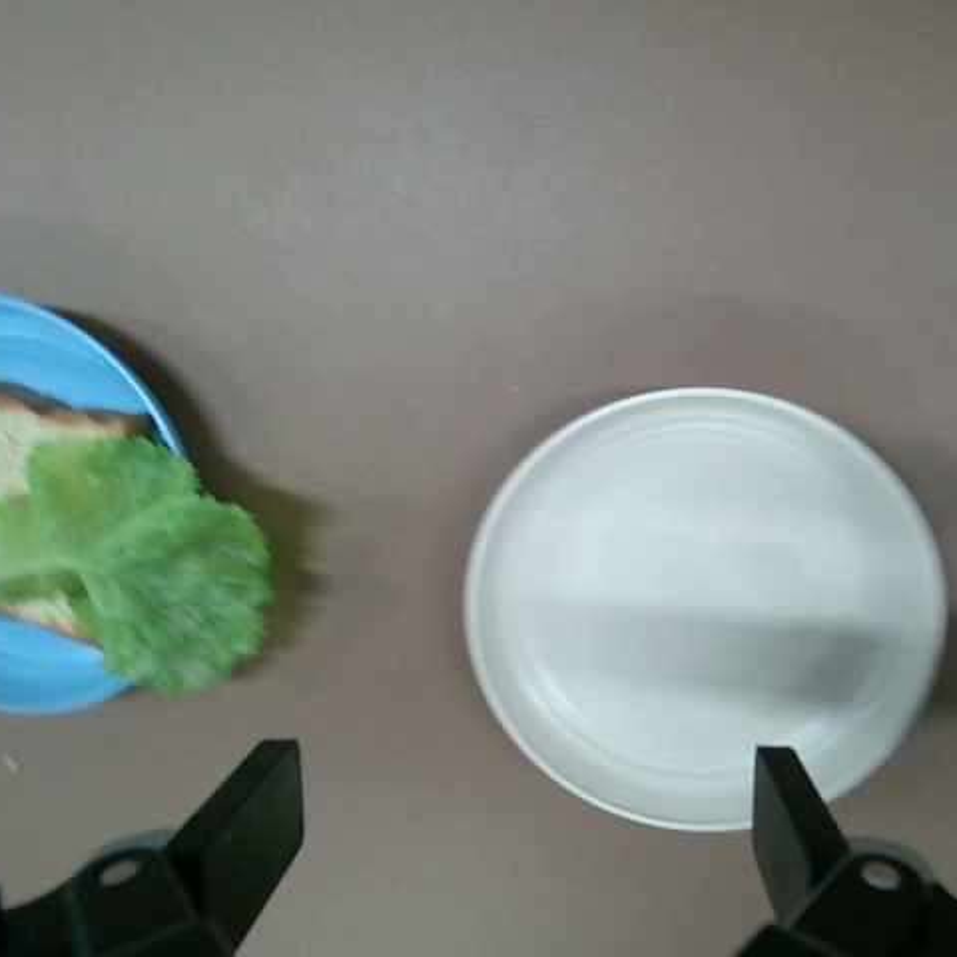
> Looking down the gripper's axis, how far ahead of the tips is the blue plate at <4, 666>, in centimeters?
roughly 21.8 centimeters
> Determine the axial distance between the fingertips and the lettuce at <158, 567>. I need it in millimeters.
roughly 175 millimeters
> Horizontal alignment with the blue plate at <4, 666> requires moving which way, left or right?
left
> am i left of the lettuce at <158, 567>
nope
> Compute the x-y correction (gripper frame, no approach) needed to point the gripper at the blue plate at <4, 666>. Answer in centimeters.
left 28.1 centimeters and down 5.9 centimeters
